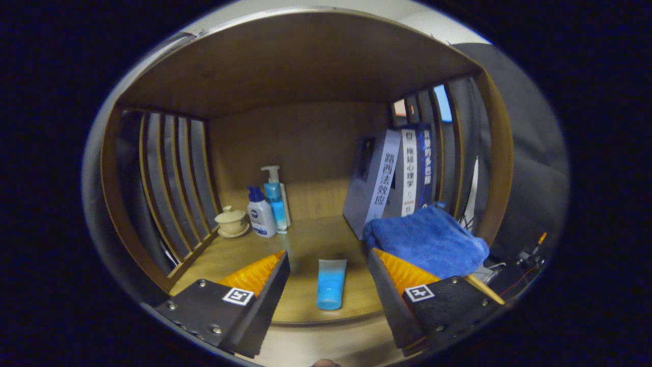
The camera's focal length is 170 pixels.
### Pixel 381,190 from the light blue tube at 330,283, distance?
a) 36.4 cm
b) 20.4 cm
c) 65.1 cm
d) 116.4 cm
b)

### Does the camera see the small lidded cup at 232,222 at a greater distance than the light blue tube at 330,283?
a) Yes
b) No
a)

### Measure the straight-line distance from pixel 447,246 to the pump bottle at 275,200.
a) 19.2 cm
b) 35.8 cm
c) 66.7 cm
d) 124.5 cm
b)

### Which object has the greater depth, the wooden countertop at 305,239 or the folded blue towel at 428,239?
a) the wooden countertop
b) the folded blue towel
a)

